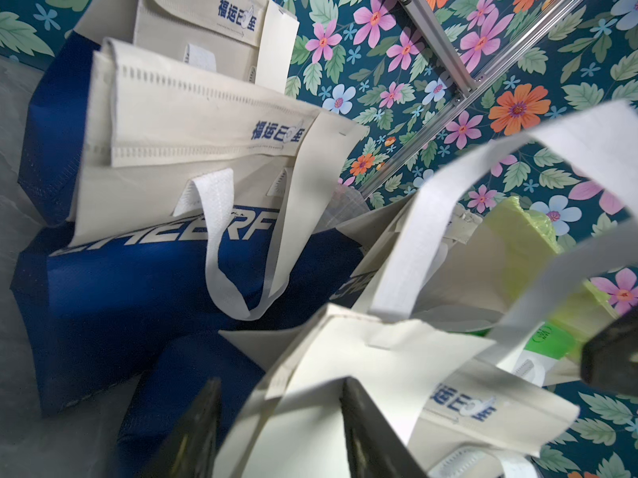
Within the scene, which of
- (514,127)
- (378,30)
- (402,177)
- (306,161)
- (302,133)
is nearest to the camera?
(302,133)

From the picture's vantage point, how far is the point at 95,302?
0.150 meters

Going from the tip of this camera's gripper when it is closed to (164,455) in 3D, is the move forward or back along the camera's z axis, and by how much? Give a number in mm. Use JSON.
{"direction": "back", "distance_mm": 36}

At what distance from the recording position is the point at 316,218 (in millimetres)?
240

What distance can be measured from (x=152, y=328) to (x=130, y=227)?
0.112m

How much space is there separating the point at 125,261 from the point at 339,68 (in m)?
0.599

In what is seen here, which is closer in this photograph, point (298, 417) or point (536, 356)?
point (298, 417)

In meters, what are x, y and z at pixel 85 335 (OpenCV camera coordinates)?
(-0.154, 0.059, 0.158)

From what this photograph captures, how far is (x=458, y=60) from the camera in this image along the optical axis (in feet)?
2.278

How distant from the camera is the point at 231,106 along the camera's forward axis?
0.364 feet

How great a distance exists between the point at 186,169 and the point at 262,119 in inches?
1.80

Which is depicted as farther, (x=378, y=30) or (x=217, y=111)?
(x=378, y=30)

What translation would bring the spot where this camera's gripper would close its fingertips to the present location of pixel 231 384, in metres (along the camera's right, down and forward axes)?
(-0.049, 0.044, 0.085)

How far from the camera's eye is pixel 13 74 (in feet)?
1.046

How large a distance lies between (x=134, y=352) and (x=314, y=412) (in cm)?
18.8

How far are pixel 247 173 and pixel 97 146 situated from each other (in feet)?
0.304

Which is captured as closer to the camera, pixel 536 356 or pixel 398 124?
pixel 536 356

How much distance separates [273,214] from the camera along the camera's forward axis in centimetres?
22.9

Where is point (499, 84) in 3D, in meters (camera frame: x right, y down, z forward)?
(0.476, -0.388, 0.789)

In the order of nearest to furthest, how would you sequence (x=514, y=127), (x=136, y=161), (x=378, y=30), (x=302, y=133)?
(x=136, y=161)
(x=302, y=133)
(x=378, y=30)
(x=514, y=127)

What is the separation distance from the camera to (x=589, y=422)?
0.647 metres

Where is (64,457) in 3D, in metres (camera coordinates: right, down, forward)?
(-0.195, 0.158, 0.181)

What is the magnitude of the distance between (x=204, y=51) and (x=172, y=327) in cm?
20.9

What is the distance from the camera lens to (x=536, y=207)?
2.384 feet

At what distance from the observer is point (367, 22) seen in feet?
1.799

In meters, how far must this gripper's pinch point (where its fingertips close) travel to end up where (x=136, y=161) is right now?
0.094

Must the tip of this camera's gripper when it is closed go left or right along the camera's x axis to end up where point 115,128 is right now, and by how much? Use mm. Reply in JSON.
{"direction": "left", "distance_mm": 51}
